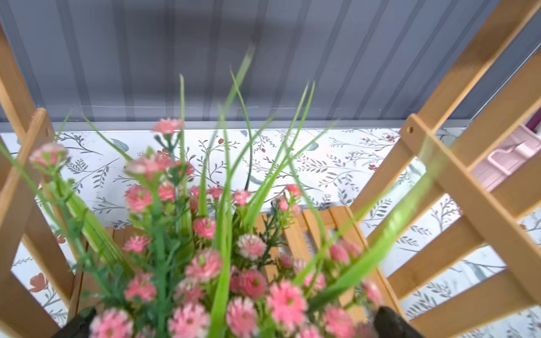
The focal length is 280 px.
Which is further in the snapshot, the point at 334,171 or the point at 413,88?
the point at 413,88

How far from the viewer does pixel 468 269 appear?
364 millimetres

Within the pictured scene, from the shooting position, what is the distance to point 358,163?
0.438 metres

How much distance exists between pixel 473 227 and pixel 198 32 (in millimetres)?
332

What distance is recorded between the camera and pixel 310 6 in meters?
0.369

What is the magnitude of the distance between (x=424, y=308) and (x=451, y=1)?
1.309ft

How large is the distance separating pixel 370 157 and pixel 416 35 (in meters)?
0.194

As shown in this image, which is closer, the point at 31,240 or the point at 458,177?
the point at 31,240

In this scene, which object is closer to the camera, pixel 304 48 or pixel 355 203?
pixel 355 203

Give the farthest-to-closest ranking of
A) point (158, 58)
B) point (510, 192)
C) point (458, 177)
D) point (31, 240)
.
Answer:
point (158, 58), point (458, 177), point (510, 192), point (31, 240)

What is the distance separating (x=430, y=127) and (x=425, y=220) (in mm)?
186

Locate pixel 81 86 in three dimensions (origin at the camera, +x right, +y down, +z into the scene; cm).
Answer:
(-25.1, -10.2, 33.5)

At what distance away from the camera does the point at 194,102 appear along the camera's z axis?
0.409 metres

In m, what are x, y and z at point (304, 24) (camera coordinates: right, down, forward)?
(0.044, -0.185, 0.384)

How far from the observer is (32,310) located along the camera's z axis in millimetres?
136

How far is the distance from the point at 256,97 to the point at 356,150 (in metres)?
0.175

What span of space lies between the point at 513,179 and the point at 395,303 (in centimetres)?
14.5

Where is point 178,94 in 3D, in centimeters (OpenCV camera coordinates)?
(-13.7, -10.3, 39.1)

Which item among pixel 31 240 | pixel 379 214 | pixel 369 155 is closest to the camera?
pixel 31 240

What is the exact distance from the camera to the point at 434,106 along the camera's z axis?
24.8cm

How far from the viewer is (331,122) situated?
1.627 ft

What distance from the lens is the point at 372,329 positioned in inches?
3.72

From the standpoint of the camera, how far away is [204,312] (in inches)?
3.12
